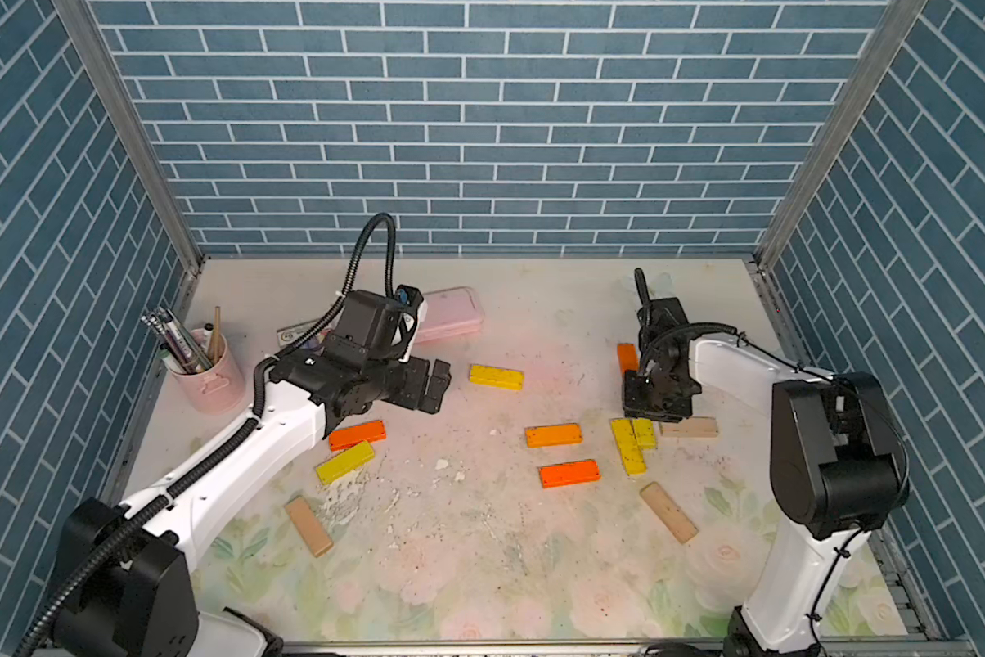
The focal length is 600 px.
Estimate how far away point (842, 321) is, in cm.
103.9
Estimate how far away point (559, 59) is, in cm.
95.1
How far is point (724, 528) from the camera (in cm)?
89.1
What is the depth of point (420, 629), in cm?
80.0
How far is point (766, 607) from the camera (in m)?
0.637
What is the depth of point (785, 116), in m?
1.036
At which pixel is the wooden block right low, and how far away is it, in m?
(679, 525), 0.884 m
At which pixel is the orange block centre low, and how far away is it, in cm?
(573, 471), 93.5 cm
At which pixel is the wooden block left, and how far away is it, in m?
(313, 534), 0.877 m
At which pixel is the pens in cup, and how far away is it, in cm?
(187, 353), 94.3 cm
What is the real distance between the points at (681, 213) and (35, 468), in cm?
115.1
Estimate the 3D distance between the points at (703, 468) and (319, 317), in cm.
66.2
